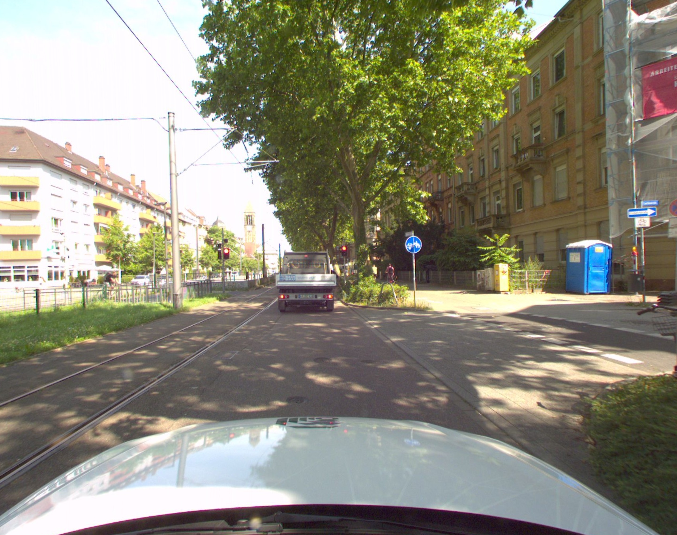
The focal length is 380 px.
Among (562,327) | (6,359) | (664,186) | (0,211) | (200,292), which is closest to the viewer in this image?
(6,359)

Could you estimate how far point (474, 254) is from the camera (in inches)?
940

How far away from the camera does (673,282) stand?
17883 mm

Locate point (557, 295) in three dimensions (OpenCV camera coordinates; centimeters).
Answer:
(903, 118, 1700)

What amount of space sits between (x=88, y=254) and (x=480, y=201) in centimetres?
5191

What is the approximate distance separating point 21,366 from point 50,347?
4.41ft

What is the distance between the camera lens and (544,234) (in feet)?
85.6

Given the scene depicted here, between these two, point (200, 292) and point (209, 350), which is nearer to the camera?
point (209, 350)

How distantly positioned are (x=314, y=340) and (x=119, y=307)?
34.0 ft

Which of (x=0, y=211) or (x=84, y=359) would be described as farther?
(x=0, y=211)

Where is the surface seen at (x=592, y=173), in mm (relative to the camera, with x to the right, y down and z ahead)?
(13057, -4825, 21440)

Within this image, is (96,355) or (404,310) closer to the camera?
(96,355)

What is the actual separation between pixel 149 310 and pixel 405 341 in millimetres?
10176

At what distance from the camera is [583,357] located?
6.39 meters

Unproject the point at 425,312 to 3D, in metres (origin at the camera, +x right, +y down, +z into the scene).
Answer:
(2.76, 1.47, 12.85)

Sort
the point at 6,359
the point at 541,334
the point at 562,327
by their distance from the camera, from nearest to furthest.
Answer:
1. the point at 6,359
2. the point at 541,334
3. the point at 562,327

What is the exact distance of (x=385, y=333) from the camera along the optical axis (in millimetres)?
9248

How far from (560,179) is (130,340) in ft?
82.0

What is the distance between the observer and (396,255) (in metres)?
37.0

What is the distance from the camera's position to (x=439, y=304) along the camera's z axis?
15.5 meters

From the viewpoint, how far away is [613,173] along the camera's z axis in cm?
1727

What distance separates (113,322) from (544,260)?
83.8 feet

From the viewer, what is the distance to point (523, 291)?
18.0 meters
